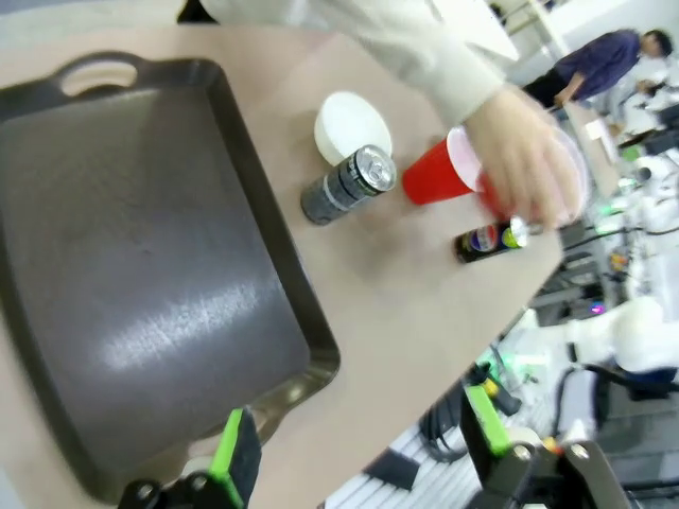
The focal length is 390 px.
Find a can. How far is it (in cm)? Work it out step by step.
Location: (366, 174)
Opposite edges: (336, 166), (358, 205)
Span in pixels = √((358 − 336)² + (205 − 166)²) = 45 px
True span ≈ 4.6 cm
Depth = focal length × true span / span in pixels = 390 × 4.6 / 45 = 39.9 cm
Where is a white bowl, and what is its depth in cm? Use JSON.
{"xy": [347, 126], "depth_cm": 45.7}
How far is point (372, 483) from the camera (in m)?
0.568
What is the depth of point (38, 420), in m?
0.224
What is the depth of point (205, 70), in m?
0.384
